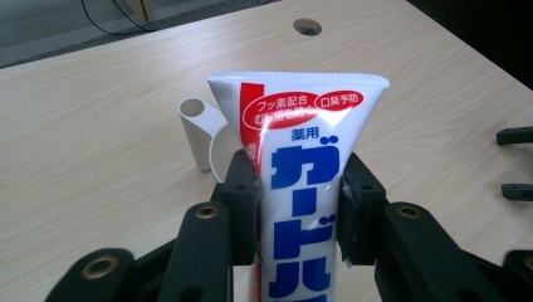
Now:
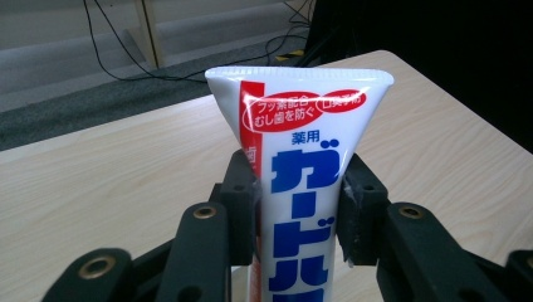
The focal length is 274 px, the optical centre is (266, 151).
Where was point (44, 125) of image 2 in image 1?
hidden
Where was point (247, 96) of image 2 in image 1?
moved
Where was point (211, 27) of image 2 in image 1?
out of view
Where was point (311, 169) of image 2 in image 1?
moved
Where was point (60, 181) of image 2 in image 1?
[73, 90]
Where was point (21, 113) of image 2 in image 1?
hidden
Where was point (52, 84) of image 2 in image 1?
[40, 40]
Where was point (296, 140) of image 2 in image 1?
moved
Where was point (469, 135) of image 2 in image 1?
[447, 54]
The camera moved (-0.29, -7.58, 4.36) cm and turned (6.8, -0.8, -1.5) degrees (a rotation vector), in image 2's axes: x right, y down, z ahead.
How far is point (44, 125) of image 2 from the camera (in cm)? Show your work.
Same point in image 1: hidden, so can't triangulate
Depth ≈ 117.1 cm
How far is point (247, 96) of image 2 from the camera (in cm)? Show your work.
Same point in image 1: it moved, so can't triangulate
Depth ≈ 7.8 cm
